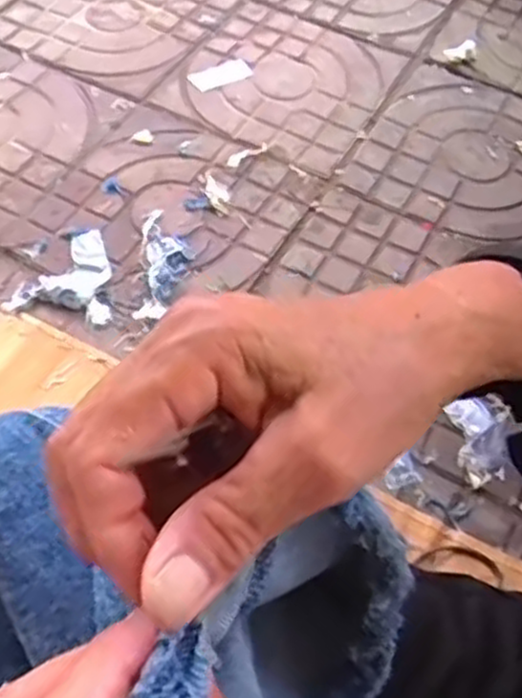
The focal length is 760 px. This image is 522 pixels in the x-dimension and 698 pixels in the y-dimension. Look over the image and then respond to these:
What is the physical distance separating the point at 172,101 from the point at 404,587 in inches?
34.77

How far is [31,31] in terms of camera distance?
1141 millimetres

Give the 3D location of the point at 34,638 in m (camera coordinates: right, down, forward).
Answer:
(-0.072, 0.092, 0.265)

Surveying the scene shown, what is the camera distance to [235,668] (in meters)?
0.29

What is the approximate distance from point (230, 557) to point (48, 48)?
43.09 inches

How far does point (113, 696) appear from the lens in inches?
7.30

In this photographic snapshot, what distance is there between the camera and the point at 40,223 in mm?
946

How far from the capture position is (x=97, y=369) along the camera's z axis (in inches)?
32.93

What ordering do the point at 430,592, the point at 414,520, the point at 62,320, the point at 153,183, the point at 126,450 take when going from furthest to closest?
the point at 153,183 > the point at 62,320 > the point at 414,520 > the point at 430,592 > the point at 126,450

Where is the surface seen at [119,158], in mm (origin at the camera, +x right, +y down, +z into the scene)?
(-184, -251, 993)

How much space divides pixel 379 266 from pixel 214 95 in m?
0.36

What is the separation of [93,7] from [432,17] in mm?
531

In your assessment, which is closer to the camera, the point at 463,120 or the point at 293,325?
the point at 293,325

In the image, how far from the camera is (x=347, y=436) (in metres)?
0.20

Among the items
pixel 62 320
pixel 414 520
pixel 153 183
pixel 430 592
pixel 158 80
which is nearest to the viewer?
pixel 430 592

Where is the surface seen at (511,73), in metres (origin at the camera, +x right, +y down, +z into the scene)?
(0.359, -0.396, 1.044)

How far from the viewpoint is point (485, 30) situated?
3.587 ft

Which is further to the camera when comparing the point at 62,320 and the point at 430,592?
the point at 62,320

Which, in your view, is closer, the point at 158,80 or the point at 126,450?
the point at 126,450

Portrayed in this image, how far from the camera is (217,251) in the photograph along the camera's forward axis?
3.024 feet

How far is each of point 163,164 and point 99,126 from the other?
0.403 feet

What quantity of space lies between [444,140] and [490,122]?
2.83 inches

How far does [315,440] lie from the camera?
0.19m
